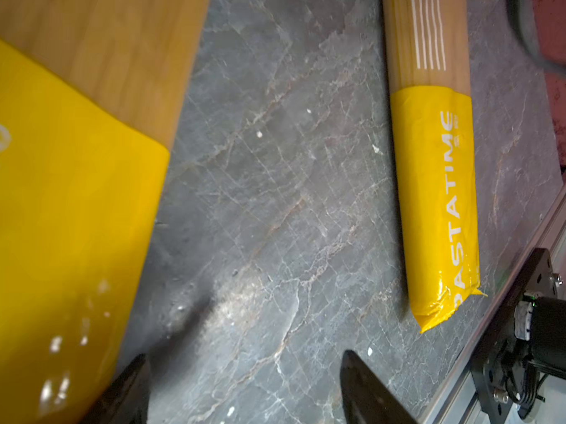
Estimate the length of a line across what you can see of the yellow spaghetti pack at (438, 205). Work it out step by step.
True span ≈ 14.6 cm
Edges: (429, 85), (448, 317)
Span in the image = √((448 - 429)² + (317 - 85)²) = 233 px
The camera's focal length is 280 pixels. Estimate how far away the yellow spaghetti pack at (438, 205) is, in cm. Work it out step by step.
Distance = focal length × true span / span in the image = 280 × 14.6 / 233 = 17.5 cm
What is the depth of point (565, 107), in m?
0.420
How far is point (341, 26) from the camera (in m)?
0.179
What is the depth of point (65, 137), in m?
0.075
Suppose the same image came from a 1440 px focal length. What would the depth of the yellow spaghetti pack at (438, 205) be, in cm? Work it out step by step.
Distance = focal length × true span / span in the image = 1440 × 14.6 / 233 = 90.2 cm
